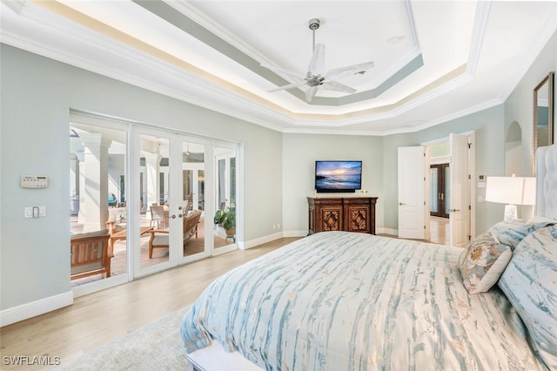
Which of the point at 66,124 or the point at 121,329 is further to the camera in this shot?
the point at 66,124

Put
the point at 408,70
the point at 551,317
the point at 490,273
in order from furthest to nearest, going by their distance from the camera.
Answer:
the point at 408,70 → the point at 490,273 → the point at 551,317

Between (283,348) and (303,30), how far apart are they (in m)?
3.21

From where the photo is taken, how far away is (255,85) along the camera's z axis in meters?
4.08

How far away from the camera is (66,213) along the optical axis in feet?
8.73

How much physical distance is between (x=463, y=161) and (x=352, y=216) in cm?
235

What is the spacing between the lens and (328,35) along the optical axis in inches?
119

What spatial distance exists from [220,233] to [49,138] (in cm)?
294

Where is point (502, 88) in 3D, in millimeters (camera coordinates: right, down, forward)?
(3217, -1393, 3451)

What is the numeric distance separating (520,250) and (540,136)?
6.17ft

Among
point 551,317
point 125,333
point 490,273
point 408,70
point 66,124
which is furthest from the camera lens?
point 408,70

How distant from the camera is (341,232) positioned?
9.39 feet

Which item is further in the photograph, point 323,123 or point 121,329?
point 323,123

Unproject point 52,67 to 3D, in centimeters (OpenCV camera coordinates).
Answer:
(-238, -124, 254)

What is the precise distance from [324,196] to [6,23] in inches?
216

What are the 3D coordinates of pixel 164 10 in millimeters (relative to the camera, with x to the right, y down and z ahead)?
(-1147, -1762, 2428)

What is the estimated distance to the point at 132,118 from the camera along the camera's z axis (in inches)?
125

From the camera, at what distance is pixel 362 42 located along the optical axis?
125 inches

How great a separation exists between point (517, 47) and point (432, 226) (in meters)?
6.21

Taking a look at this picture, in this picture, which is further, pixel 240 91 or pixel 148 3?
pixel 240 91

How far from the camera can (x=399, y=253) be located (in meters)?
2.08

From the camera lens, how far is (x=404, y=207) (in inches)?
228

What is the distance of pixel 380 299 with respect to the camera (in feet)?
4.16
